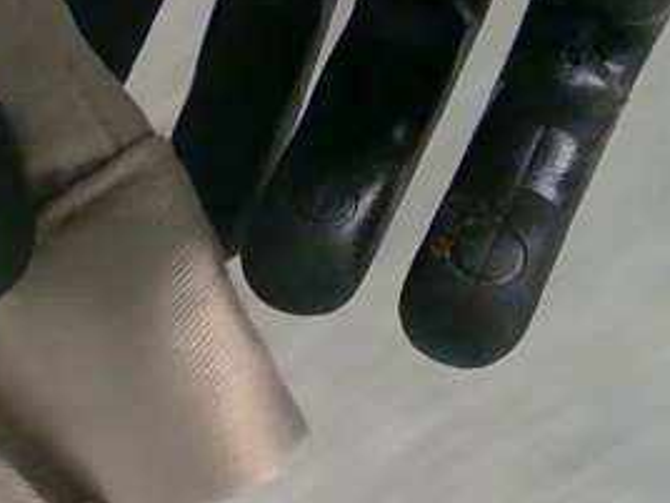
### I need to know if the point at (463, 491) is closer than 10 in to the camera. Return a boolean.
false

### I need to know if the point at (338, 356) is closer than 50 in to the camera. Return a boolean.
true

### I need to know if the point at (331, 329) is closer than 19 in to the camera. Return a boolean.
false

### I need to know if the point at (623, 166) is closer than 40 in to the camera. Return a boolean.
true

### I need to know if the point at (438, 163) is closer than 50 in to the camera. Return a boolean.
true

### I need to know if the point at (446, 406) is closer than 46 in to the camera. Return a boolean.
true

